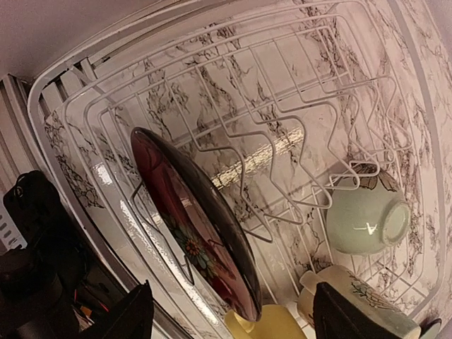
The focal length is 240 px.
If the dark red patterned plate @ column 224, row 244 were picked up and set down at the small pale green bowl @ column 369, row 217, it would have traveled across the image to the right.
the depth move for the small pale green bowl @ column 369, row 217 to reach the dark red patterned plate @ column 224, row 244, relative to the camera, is closer
